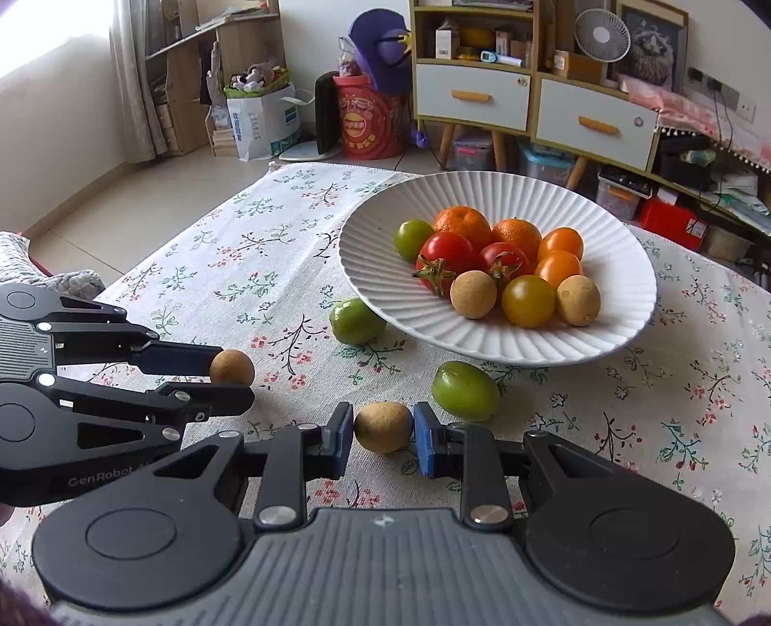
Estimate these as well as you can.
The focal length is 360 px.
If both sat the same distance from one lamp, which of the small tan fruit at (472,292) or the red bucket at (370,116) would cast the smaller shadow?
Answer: The small tan fruit
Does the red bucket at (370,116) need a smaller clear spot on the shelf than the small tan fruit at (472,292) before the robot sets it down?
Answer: No
